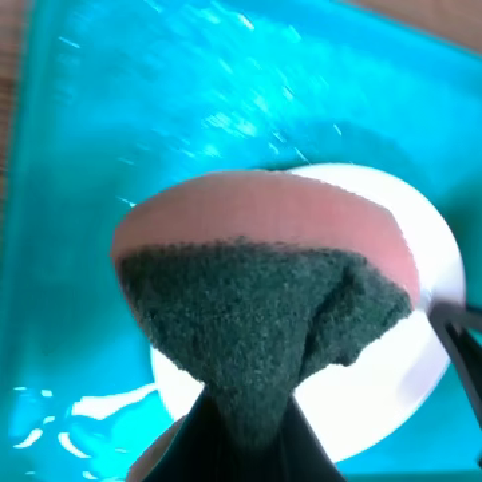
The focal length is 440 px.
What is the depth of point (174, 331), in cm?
7.0
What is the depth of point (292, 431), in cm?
6.7
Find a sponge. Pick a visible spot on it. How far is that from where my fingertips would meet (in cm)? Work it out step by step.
Where the fingertips would meet: at (241, 396), depth ≈ 9.5 cm
Sponge: at (265, 267), depth ≈ 6.6 cm
Ahead = object depth − fingertip depth = 6.6 − 9.5 = -2.9 cm
Right of the fingertips ≈ 0.4 cm
Down from the fingertips ≈ -3.0 cm
Straight-line distance = √(ahead² + right² + down²) = √((-2.9)² + 0.4² + (-3.0)²) = 4.2 cm
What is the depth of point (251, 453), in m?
0.07
